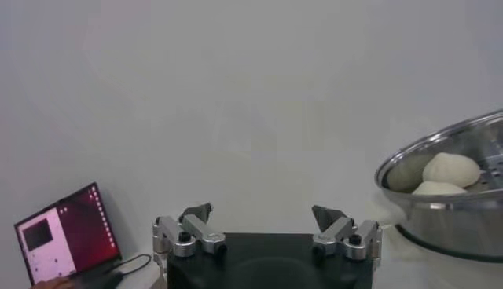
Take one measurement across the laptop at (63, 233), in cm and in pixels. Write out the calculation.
True span: about 22.8 cm
Edges: (53, 203), (77, 272)
Span in pixels = sqrt((77 - 53)^2 + (272 - 203)^2) = 73 px
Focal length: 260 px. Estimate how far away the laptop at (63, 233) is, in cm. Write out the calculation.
Distance from the camera = focal length * true span / span in pixels = 260 * 22.8 / 73 = 81.2 cm
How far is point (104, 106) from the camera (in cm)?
79.7
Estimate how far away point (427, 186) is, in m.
0.36
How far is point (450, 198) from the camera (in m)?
0.26
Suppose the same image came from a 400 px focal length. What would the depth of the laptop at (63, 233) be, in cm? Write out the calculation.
Distance from the camera = focal length * true span / span in pixels = 400 * 22.8 / 73 = 124.9 cm
